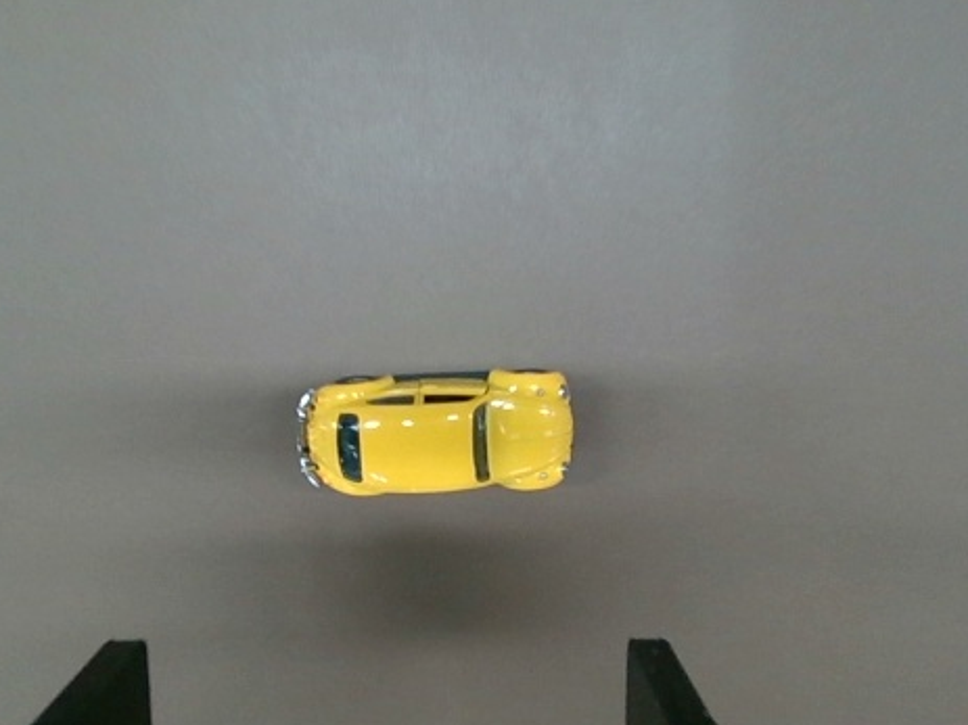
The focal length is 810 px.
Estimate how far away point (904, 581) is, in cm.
33.6
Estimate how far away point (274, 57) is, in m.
0.310
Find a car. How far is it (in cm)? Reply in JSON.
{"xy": [435, 433], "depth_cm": 29.6}
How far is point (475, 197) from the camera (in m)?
0.317
